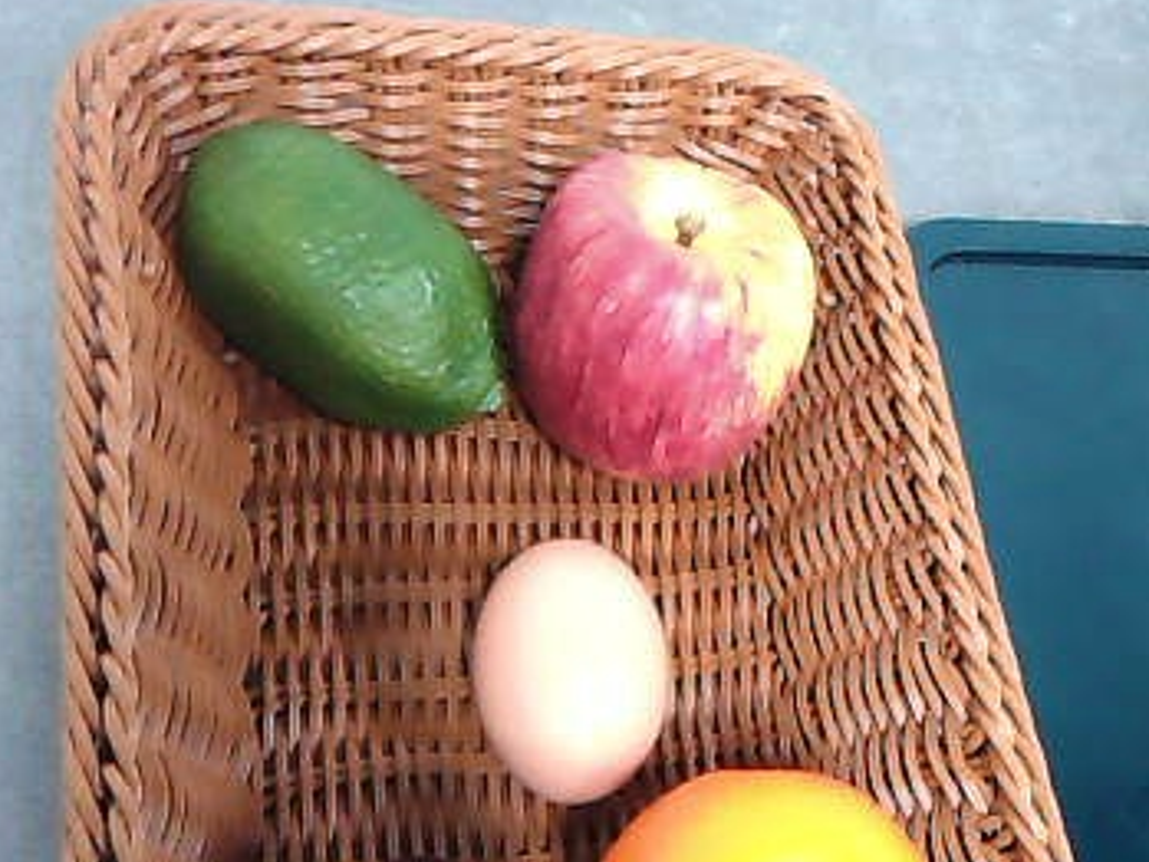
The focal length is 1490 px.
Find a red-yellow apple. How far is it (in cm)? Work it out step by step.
Pixel: (663, 307)
Edges: (619, 472), (705, 168)
Size in the image = sqrt((705 - 619)^2 + (472 - 168)^2) = 316 px
Real size: about 7.5 cm
Depth = focal length * real size / size in the image = 1490 * 7.5 / 316 = 35.4 cm
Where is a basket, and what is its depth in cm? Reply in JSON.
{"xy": [274, 567], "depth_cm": 35.3}
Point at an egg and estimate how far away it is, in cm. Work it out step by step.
Pixel: (567, 649)
Edges: (571, 541), (571, 801)
Size in the image = 801 - 541 = 260 px
Real size: about 5.9 cm
Depth = focal length * real size / size in the image = 1490 * 5.9 / 260 = 33.8 cm
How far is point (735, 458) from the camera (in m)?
0.368
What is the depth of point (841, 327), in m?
0.380
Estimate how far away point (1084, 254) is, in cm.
47.2
